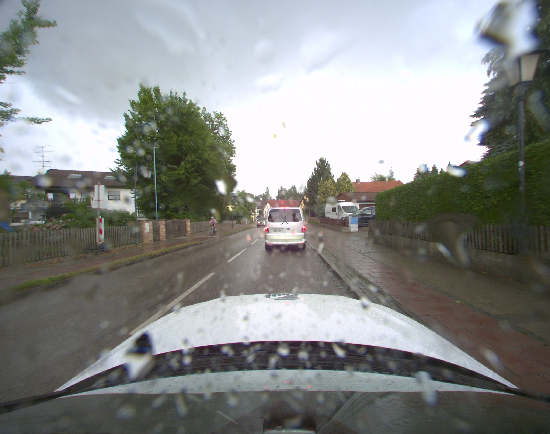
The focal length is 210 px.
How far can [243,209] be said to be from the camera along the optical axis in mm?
48969

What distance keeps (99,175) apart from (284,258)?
125 ft

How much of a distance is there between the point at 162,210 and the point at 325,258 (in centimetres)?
1539

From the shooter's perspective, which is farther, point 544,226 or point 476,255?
point 476,255

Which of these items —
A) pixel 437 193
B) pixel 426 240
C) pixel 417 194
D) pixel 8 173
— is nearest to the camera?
pixel 437 193

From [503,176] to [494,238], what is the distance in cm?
132

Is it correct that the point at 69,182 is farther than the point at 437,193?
Yes

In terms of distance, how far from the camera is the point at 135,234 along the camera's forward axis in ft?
37.4

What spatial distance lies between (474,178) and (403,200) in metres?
2.96

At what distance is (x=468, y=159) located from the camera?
27.6 meters

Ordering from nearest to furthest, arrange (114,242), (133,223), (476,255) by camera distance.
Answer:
(476,255), (114,242), (133,223)

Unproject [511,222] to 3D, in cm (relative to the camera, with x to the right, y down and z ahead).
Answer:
(469, 14, 415)

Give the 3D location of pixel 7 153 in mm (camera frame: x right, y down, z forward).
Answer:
(-7805, -1773, 5911)

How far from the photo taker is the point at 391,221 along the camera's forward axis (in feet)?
29.0

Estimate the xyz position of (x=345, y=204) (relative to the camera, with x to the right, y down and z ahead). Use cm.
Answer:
(737, -126, 2258)

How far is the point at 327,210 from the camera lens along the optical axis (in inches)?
996

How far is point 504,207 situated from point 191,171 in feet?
58.0

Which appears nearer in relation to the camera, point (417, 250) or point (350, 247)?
point (417, 250)

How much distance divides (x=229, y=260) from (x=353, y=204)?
1845 centimetres

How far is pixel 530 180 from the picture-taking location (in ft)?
12.3

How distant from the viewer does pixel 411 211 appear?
291 inches

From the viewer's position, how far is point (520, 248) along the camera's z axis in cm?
380

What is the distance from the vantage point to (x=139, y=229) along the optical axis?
1181cm
